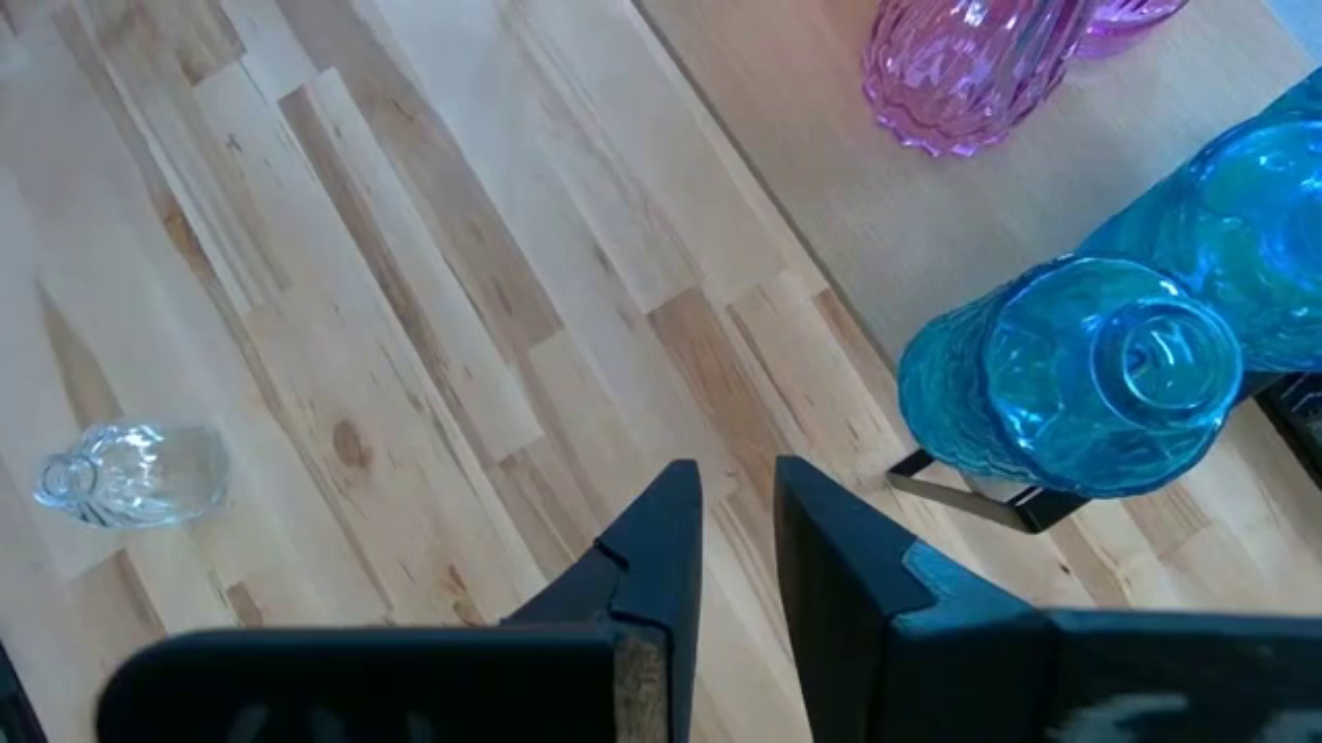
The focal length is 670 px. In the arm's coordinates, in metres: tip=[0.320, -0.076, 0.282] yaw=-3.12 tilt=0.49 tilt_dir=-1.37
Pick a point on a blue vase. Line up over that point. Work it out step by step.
Blue vase: pixel (1071, 378)
Spot straight below the gripper: (739, 460)
Gap right in the picture ≈ 0.075 m
Gap up in the picture ≈ 0.021 m
Picture right, in the arm's axes = (cos(yaw), sin(yaw)) = (cos(-3.12), sin(-3.12)) = (-1.000, -0.022)
Picture up, in the arm's axes = (-sin(yaw), cos(yaw)) = (0.022, -1.000)
Move = gap right × picture right + gap up × picture up = 0.075 × (-1.000, -0.022) + 0.021 × (0.022, -1.000) = (-0.075, -0.023) m
Goal = tip + move = (0.320, -0.076) + (-0.075, -0.023) = (0.245, -0.099) m
Length of the move = √((-0.075)² + (-0.023)²) = 0.078 m
Lined up before the move (within 0.02 m)? 0.078 ≥ 0.02, so no
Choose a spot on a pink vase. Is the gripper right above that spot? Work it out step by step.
Pink vase: pixel (965, 58)
Spot straight below the gripper: (739, 460)
Gap right in the picture ≈ 0.075 m
Gap up in the picture ≈ 0.133 m
Picture right, in the arm's axes = (cos(yaw), sin(yaw)) = (cos(-3.12), sin(-3.12)) = (-1.000, -0.022)
Picture up, in the arm's axes = (-sin(yaw), cos(yaw)) = (0.022, -1.000)
Move = gap right × picture right + gap up × picture up = 0.075 × (-1.000, -0.022) + 0.133 × (0.022, -1.000) = (-0.072, -0.135) m
Goal = tip + move = (0.320, -0.076) + (-0.072, -0.135) = (0.248, -0.211) m
Length of the move = √((-0.072)² + (-0.135)²) = 0.153 m
Lined up (within 0.02 m)? 0.153 ≥ 0.02, so no
